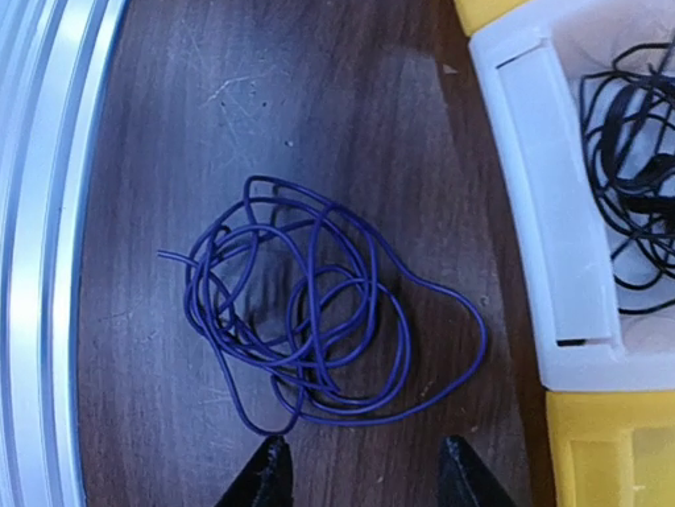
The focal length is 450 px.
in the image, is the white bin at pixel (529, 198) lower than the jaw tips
no
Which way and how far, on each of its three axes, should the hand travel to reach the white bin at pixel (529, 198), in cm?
right 5.0 cm; up 4.2 cm; forward 5.7 cm
